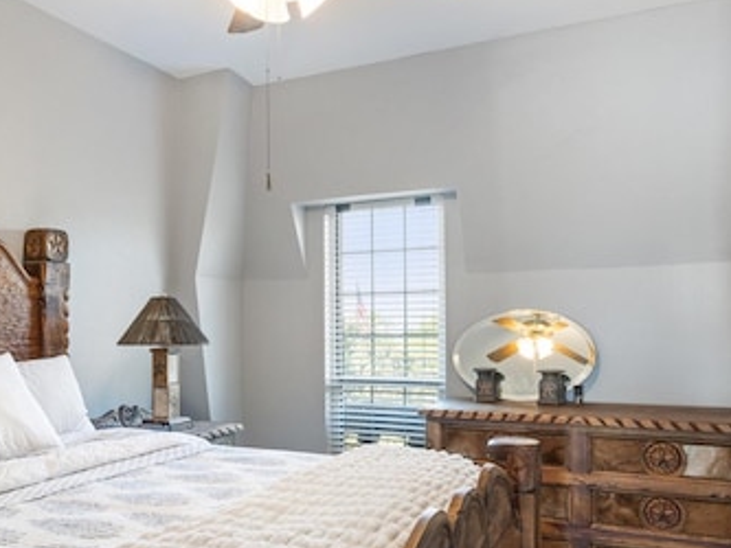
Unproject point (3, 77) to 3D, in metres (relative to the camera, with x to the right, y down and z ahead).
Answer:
(-1.59, -0.86, 3.09)

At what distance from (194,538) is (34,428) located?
4.23 ft

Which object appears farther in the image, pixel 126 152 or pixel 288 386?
pixel 288 386

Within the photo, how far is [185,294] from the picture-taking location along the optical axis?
4143mm

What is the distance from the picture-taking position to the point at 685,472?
318 centimetres

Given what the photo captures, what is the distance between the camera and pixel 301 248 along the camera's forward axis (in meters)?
4.46

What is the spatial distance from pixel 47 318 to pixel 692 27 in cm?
316

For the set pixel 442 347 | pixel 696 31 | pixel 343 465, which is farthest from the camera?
pixel 442 347

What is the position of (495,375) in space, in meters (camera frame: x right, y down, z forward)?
(0.67, 0.54, 3.85)

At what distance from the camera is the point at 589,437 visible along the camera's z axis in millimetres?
3311

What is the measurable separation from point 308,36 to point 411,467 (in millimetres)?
2343

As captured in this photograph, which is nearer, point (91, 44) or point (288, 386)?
point (91, 44)

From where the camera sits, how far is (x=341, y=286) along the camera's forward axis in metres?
4.48

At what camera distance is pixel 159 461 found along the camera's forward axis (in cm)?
250

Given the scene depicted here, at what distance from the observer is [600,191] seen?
3721 mm

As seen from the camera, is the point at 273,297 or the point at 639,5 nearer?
the point at 639,5

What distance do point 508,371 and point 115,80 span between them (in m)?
2.59

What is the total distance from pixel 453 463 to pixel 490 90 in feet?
7.26

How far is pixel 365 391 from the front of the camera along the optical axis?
442 centimetres

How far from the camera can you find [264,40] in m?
3.70

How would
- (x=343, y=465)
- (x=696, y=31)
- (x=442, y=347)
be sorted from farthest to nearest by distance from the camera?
(x=442, y=347)
(x=696, y=31)
(x=343, y=465)

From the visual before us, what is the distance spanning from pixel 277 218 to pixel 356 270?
582 mm

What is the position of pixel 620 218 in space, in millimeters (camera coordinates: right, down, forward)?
(1230, -262, 3725)
